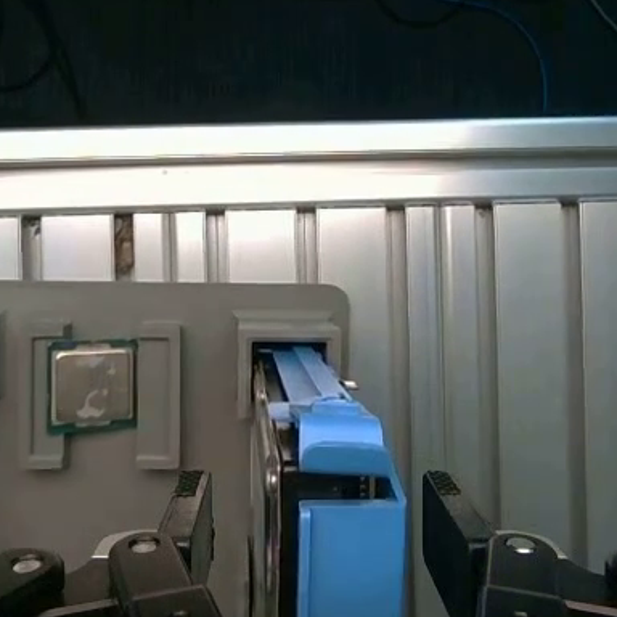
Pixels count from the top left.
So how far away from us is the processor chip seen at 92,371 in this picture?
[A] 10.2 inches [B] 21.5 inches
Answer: A
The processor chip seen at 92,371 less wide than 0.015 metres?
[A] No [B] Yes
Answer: A
